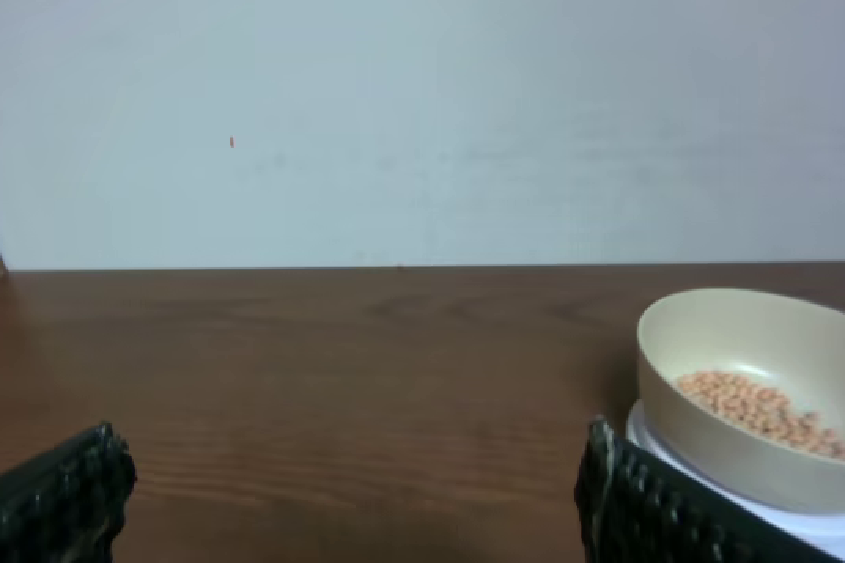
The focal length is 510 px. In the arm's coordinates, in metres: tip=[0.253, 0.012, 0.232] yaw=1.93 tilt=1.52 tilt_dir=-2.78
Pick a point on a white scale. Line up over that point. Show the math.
White scale: pixel (830, 532)
Going straight down, the gripper lands: below the picture
Gap right in the picture ≈ 0.255 m
Gap up in the picture ≈ 0.115 m
Picture right, in the arm's axes = (cos(yaw), sin(yaw)) = (cos(1.93), sin(1.93)) = (-0.352, 0.936)
Picture up, in the arm's axes = (-sin(yaw), cos(yaw)) = (-0.936, -0.352)
Move = gap right * picture right + gap up * picture up = 0.255 * (-0.352, 0.936) + 0.115 * (-0.936, -0.352) = (-0.197, 0.198) m
Goal = tip + move = (0.253, 0.012) + (-0.197, 0.198) = (0.056, 0.210) m
Distance to move = sqrt((-0.197)^2 + 0.198^2) = 0.279 m
Lined up before the move (within 0.02 m)? 0.279 >= 0.02, so no
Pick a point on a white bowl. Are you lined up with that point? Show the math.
White bowl: pixel (762, 335)
Going straight down, the gripper lands: below the picture
Gap right in the picture ≈ 0.291 m
Gap up in the picture ≈ 0.243 m
Picture right, in the arm's axes = (cos(yaw), sin(yaw)) = (cos(1.93), sin(1.93)) = (-0.352, 0.936)
Picture up, in the arm's axes = (-sin(yaw), cos(yaw)) = (-0.936, -0.352)
Move = gap right * picture right + gap up * picture up = 0.291 * (-0.352, 0.936) + 0.243 * (-0.936, -0.352) = (-0.330, 0.187) m
Goal = tip + move = (0.253, 0.012) + (-0.330, 0.187) = (-0.077, 0.199) m
Distance to move = sqrt((-0.330)^2 + 0.187^2) = 0.379 m
Lined up (within 0.02 m)? 0.379 >= 0.02, so no
